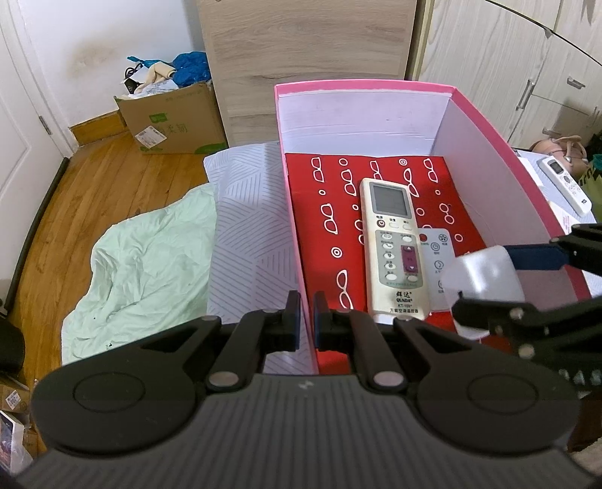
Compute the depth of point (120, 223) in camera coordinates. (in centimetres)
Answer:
About 64.1 centimetres.
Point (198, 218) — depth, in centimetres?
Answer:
Close to 71.1 centimetres.
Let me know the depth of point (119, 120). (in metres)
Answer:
0.952 metres.
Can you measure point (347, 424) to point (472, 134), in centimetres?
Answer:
Best guess: 30.0 centimetres.
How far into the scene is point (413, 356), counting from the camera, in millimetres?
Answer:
It's about 69 millimetres away.
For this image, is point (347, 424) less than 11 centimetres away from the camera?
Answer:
yep
